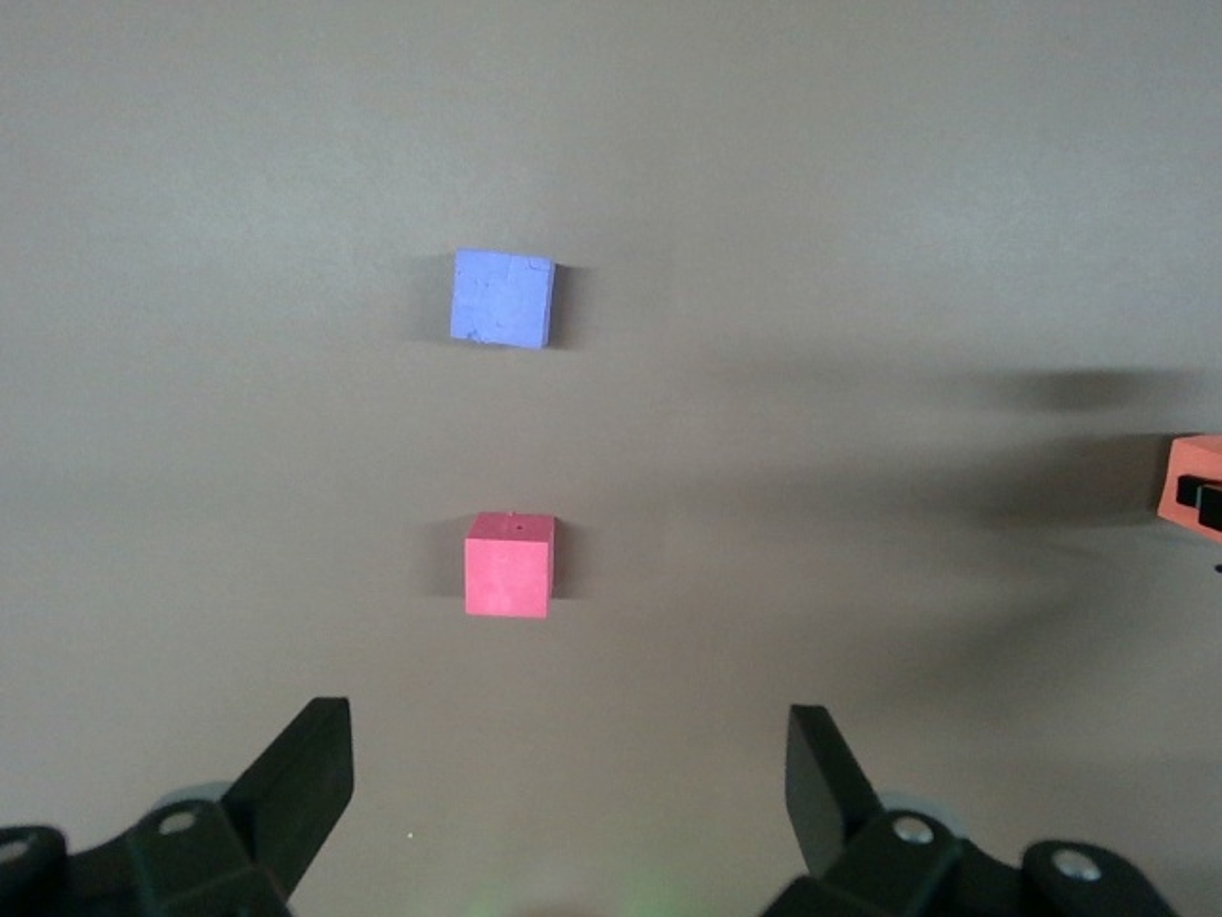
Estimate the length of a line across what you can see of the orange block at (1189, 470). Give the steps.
Real span ≈ 6.7 cm
Edge pixels: (1189, 438), (1189, 528)
Span in pixels = 528 - 438 = 90 px
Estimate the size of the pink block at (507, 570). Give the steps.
Real span ≈ 7.9 cm
Edge pixels: (505, 616), (511, 513)
Span in pixels = √((511 - 505)² + (616 - 513)²) = 103 px
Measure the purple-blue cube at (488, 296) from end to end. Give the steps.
Real span ≈ 6.1 cm
Edge pixels: (455, 293), (548, 303)
Span in pixels = √((548 - 455)² + (303 - 293)²) = 94 px
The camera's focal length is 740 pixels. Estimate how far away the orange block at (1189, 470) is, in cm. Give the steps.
Distance = focal length × real span / span in pixels = 740 × 6.7 / 90 = 55.1 cm
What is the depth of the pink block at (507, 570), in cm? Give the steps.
Distance = focal length × real span / span in pixels = 740 × 7.9 / 103 = 56.8 cm
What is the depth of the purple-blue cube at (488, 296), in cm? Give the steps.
Distance = focal length × real span / span in pixels = 740 × 6.1 / 94 = 48.0 cm
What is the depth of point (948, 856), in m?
0.100
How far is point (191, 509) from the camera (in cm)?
57.6
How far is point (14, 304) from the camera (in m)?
0.536
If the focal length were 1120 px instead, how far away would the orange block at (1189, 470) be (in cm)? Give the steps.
Distance = focal length × real span / span in pixels = 1120 × 6.7 / 90 = 83.4 cm
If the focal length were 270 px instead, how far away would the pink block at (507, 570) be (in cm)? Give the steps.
Distance = focal length × real span / span in pixels = 270 × 7.9 / 103 = 20.7 cm
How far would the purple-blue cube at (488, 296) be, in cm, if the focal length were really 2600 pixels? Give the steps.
Distance = focal length × real span / span in pixels = 2600 × 6.1 / 94 = 168.7 cm
